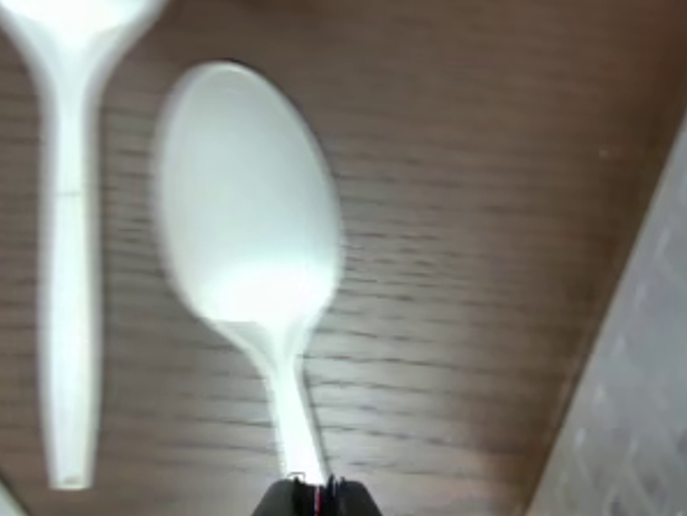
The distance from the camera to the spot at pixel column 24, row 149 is 15 centimetres.
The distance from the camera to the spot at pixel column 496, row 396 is 19 centimetres.
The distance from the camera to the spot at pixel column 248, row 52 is 14 centimetres.
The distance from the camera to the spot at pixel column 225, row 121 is 15 centimetres.
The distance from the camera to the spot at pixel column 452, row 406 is 19 centimetres.
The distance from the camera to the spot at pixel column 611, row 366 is 18 centimetres.
